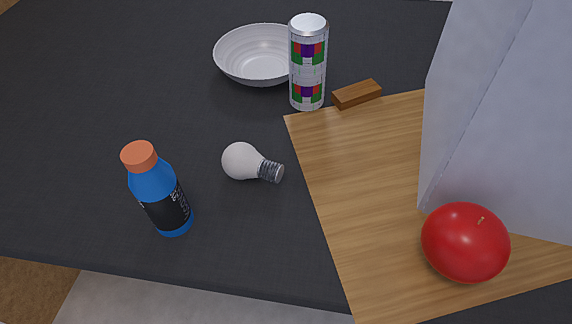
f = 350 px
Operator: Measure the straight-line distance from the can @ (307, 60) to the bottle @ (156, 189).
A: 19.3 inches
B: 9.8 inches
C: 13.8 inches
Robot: B
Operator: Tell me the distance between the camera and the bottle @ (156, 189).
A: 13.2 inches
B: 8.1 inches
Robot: A
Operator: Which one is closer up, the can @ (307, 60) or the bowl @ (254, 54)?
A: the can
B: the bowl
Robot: A
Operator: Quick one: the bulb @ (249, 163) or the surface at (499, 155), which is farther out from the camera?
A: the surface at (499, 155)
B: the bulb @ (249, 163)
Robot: B
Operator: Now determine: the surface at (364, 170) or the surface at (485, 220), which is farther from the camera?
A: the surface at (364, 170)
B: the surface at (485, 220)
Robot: A
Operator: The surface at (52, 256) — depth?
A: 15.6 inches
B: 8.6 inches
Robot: A
